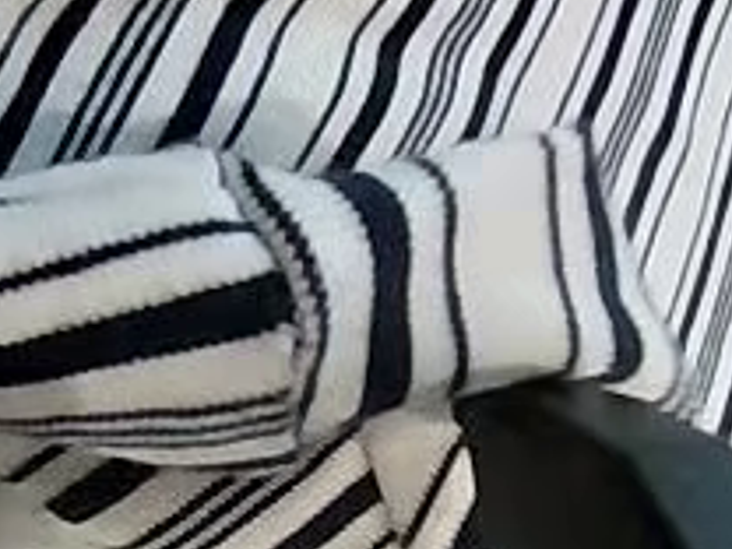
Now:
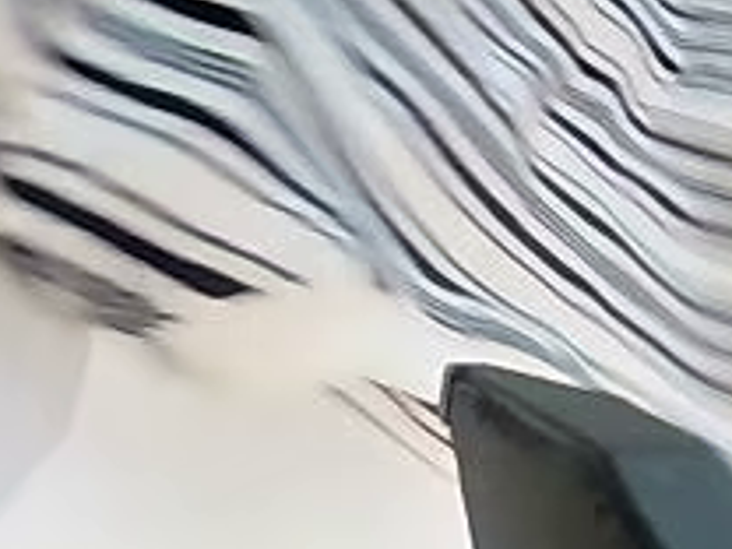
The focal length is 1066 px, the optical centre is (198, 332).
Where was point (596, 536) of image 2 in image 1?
on the gripper
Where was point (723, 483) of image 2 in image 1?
on the gripper
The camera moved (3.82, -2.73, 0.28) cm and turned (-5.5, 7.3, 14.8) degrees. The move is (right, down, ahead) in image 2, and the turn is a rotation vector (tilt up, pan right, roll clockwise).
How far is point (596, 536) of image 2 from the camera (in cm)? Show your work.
In image 1: it moves with the camera, so can't triangulate
Estimated depth ≈ 6.9 cm
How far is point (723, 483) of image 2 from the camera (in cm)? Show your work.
In image 1: it moves with the camera, so can't triangulate
Estimated depth ≈ 6.9 cm
